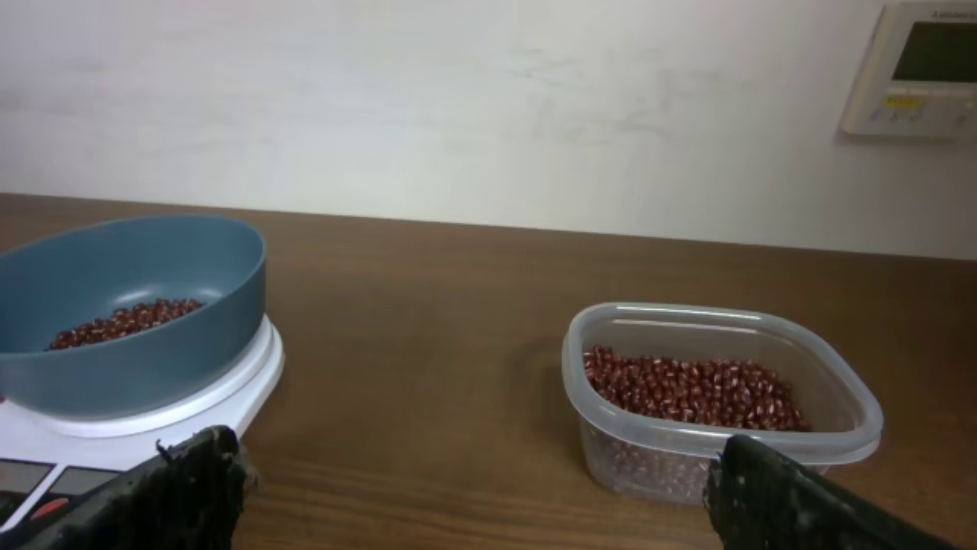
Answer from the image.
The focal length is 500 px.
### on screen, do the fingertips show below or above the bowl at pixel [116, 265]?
below

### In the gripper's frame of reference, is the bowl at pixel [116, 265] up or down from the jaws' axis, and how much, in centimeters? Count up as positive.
-7.3

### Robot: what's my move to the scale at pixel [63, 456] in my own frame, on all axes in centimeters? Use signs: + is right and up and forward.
(-23.7, -13.6, 13.4)

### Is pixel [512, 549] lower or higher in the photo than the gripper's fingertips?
lower

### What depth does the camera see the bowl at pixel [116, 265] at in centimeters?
36.2

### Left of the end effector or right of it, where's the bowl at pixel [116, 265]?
left

